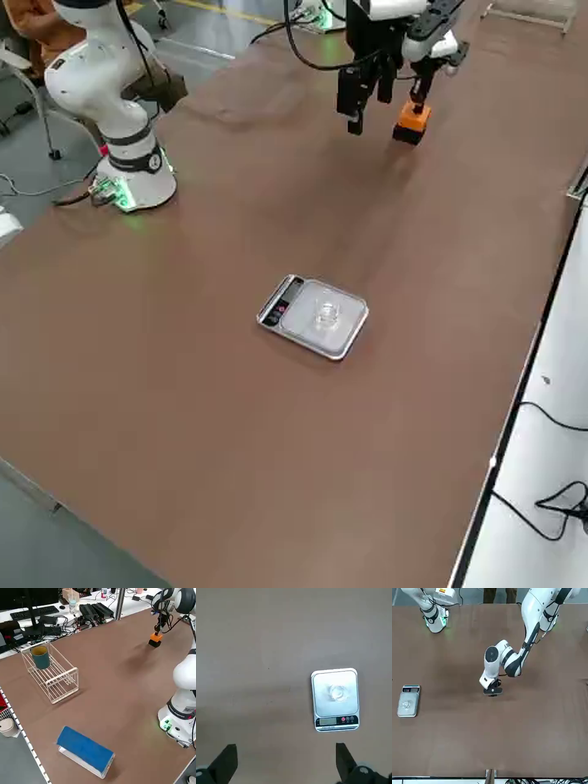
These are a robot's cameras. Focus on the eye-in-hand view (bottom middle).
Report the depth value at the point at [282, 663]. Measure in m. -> approx. 0.558 metres
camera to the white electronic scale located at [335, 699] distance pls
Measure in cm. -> approx. 52.8 centimetres
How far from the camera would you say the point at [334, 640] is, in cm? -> approx. 54.2 centimetres
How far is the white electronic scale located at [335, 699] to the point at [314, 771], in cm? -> approx. 27.1 centimetres
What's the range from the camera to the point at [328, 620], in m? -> approx. 0.538 metres
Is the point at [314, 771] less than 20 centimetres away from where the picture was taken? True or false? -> false
